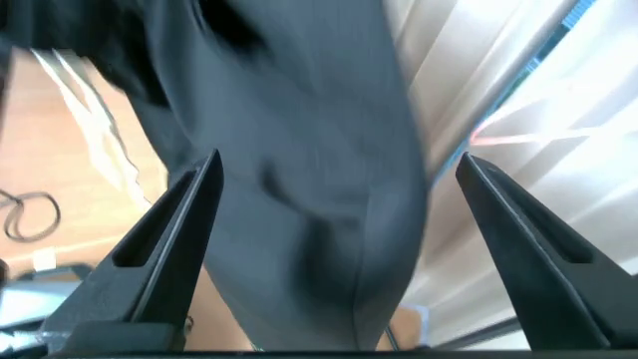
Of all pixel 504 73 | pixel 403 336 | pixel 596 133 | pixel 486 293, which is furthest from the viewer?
pixel 403 336

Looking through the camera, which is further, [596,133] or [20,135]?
[20,135]

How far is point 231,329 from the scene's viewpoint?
3.473 feet

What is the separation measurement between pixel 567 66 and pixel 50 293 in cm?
124.9

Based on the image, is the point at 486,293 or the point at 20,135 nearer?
the point at 486,293

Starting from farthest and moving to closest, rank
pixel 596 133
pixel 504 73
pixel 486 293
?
pixel 486 293 → pixel 504 73 → pixel 596 133

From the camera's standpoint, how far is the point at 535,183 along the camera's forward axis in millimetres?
700

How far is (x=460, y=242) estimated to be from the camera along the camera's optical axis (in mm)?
932

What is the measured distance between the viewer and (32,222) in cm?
110.3

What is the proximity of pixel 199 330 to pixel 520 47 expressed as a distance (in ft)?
3.905

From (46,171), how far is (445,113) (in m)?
1.441

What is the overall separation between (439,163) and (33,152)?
4.926 ft

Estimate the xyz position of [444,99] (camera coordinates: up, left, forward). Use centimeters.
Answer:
(23.2, -37.2, 92.2)

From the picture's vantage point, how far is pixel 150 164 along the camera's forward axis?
131.4 cm

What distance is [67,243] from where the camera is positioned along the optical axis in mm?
1089

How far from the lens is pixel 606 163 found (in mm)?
586

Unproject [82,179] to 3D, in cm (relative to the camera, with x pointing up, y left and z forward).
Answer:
(-0.2, 89.7, 122.6)

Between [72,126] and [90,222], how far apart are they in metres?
0.482

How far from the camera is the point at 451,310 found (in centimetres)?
107.1

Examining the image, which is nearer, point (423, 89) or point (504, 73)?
point (504, 73)

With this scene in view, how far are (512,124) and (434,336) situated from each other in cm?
79.8

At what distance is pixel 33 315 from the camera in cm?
75.3

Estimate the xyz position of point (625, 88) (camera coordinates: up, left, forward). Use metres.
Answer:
(0.159, -0.540, 0.549)
